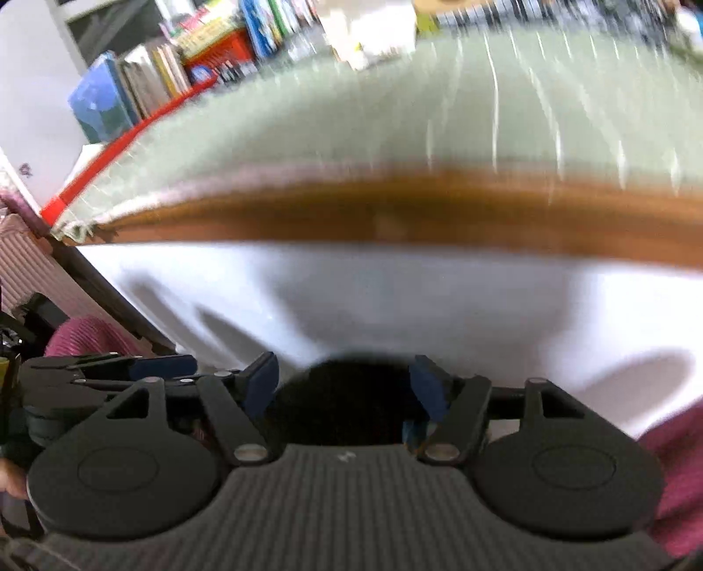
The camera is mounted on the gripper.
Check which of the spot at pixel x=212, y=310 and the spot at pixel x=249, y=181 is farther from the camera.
spot at pixel x=212, y=310

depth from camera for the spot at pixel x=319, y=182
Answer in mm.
168

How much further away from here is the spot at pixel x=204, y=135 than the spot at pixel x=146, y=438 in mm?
269

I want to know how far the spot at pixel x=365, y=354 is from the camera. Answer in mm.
401

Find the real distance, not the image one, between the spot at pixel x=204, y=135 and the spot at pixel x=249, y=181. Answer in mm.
197

